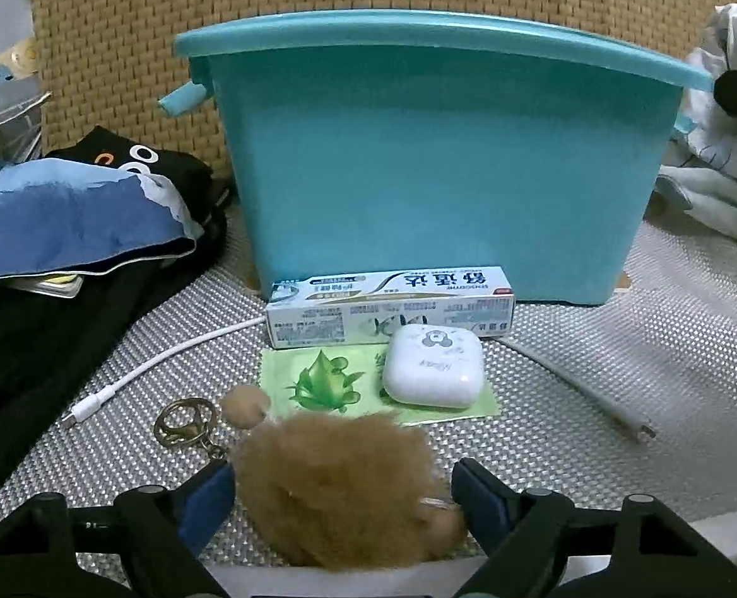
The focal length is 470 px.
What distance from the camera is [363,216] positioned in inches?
8.97

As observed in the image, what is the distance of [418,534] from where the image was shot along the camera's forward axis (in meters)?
0.11

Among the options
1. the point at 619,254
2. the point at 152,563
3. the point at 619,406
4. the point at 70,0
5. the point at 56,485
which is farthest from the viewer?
the point at 70,0

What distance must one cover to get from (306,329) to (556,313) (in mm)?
143

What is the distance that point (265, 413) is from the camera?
0.20 metres

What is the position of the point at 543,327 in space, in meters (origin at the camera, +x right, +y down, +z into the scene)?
(0.096, 0.014, 0.248)

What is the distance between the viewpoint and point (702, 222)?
1.058 feet

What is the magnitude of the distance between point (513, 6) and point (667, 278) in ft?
0.94

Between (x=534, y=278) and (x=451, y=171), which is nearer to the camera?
(x=451, y=171)

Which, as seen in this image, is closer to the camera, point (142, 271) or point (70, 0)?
point (142, 271)

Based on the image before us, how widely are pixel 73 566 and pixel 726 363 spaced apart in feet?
0.99

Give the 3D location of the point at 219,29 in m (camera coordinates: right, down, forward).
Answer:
(-0.056, -0.109, 0.159)

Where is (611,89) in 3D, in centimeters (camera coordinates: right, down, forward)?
(11.1, -9.9, 18.1)

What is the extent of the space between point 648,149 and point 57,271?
0.33m

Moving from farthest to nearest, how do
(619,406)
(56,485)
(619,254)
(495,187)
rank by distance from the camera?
1. (619,254)
2. (495,187)
3. (619,406)
4. (56,485)

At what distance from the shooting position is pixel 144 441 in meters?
0.18

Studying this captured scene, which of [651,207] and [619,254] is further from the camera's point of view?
[651,207]

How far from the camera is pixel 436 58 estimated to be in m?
0.18

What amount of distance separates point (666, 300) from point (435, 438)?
202 mm

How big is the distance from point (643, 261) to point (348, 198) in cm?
24.0

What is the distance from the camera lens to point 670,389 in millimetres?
204

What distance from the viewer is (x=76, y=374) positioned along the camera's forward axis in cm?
20.7

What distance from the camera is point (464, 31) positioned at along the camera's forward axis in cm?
16.0
